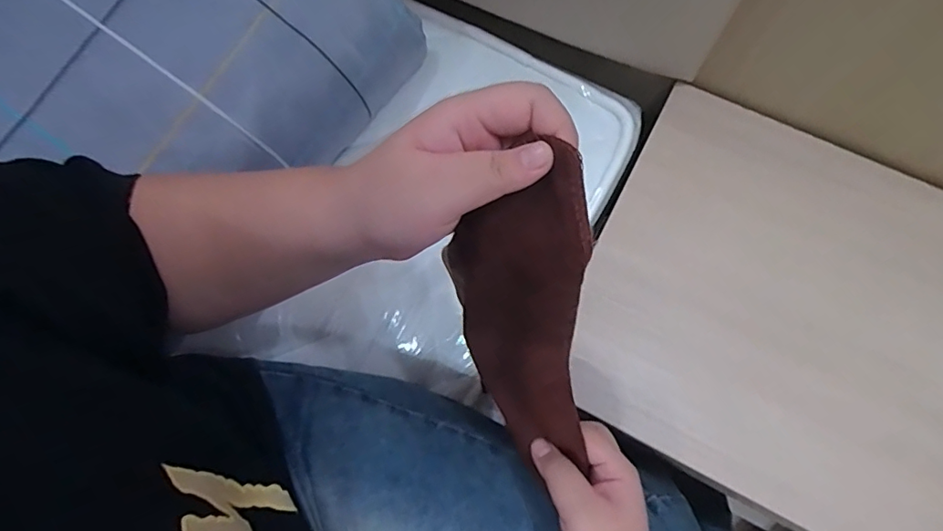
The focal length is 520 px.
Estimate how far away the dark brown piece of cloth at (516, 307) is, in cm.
33.7
